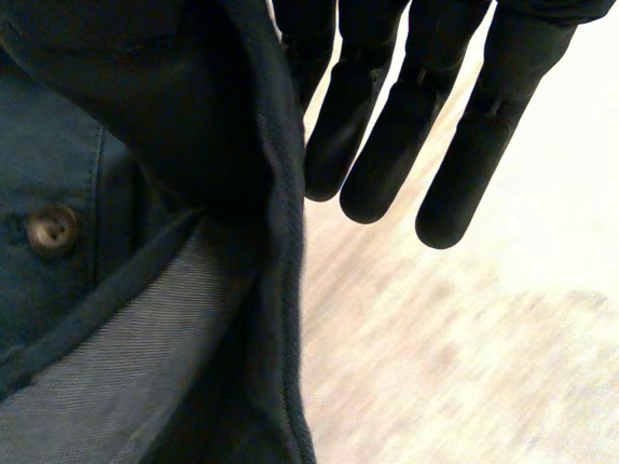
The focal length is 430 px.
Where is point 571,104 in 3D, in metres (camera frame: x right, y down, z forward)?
(0.387, -0.189, 0.623)

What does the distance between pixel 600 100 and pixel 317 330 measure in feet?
1.74

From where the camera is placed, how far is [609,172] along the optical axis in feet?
1.90

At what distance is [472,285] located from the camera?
57.9 centimetres

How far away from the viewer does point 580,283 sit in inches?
21.49

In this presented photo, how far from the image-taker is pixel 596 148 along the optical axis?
1.947 ft

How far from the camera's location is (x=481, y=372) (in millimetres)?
543

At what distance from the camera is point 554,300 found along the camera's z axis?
1.795ft

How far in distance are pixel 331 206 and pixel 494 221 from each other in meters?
0.24

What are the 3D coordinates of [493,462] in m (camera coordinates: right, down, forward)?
(0.224, 0.280, 0.509)

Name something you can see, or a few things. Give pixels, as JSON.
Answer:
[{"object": "brown button", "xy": [50, 229]}]

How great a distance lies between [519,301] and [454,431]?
0.19 meters

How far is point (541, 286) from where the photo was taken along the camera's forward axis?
1.825ft

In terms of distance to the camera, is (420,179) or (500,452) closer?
(500,452)

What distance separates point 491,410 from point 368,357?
16.6 centimetres

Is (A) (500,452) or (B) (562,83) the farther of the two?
(B) (562,83)

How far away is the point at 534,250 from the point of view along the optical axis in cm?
57.3
